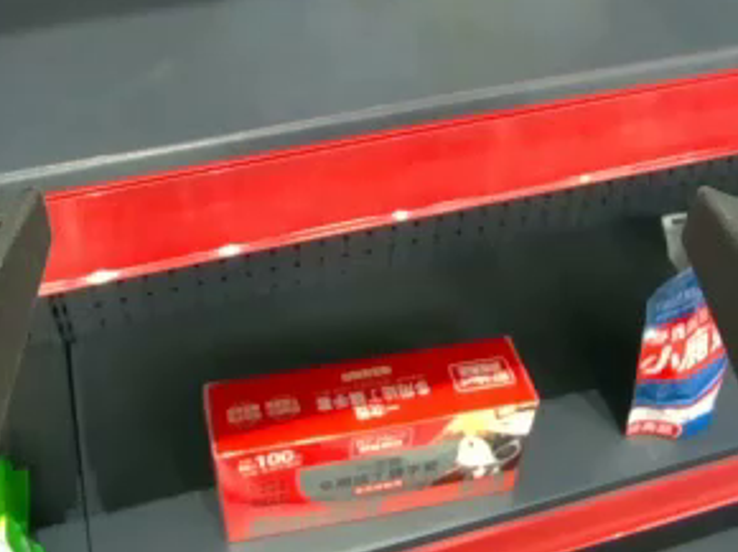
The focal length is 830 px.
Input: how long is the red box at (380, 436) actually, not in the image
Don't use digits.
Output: Two hundred thirty-seven millimetres
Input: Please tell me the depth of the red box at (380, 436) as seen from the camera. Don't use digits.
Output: Five hundred ninety-eight millimetres
